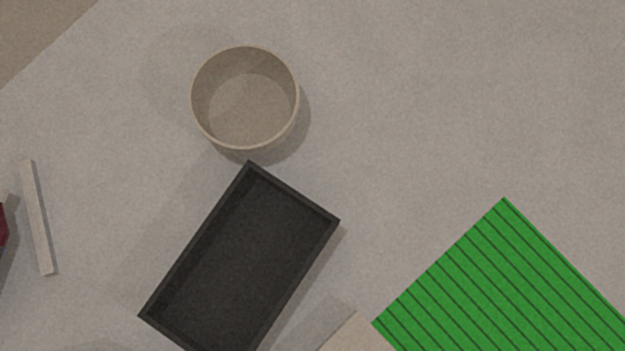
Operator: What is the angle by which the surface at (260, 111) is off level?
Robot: 0°
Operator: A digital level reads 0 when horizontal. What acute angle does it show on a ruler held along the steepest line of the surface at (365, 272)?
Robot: 0°
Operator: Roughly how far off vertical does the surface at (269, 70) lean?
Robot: 14°
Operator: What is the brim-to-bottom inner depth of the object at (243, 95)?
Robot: 5.1 centimetres
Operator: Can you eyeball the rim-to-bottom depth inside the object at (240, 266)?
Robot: 3.3 centimetres
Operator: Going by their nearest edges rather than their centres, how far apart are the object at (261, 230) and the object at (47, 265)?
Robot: 9.8 centimetres
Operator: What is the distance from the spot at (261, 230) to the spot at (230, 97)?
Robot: 14.3 centimetres
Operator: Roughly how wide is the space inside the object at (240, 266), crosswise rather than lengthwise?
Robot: 9.3 centimetres
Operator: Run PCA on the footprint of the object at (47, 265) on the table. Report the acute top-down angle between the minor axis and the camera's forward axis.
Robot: 73°
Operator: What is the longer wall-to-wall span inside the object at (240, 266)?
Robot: 16.3 centimetres
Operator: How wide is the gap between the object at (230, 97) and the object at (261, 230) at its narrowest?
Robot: 0.6 centimetres
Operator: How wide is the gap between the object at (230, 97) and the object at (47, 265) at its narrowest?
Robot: 17.1 centimetres
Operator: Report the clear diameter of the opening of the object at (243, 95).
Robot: 9.9 centimetres
